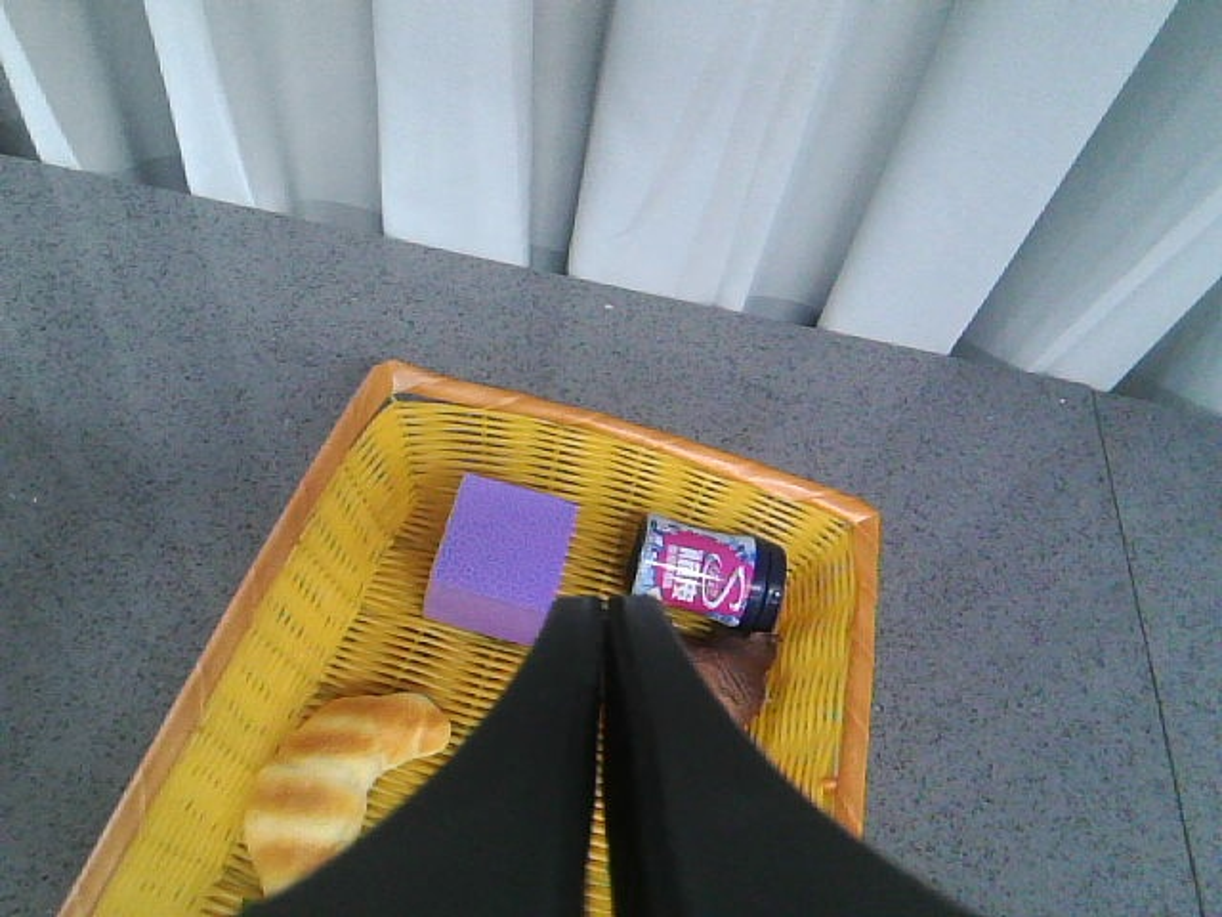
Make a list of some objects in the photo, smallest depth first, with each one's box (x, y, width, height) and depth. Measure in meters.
1. brown object: [244, 693, 207, 201]; 0.394 m
2. purple block: [424, 474, 153, 170]; 0.449 m
3. yellow bin: [61, 363, 817, 554]; 0.464 m
4. black can: [630, 514, 157, 116]; 0.486 m

